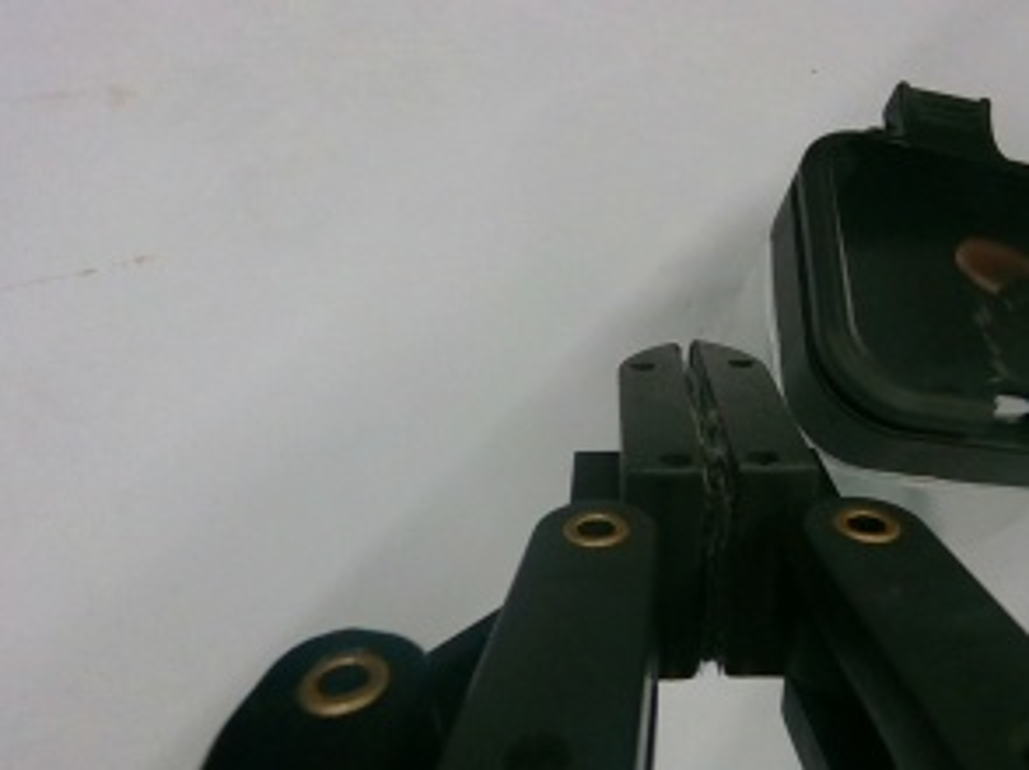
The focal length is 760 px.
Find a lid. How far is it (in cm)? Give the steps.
Location: (904, 264)
Edge pixels: (871, 132), (1022, 486)
Apparent size = sqrt((1022 - 871)^2 + (486 - 132)^2) = 385 px
Real size: about 8.2 cm
Depth = focal length * real size / apparent size = 760 * 8.2 / 385 = 16.2 cm
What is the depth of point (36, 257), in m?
0.212
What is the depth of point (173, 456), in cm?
19.2
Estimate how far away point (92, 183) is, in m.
0.228
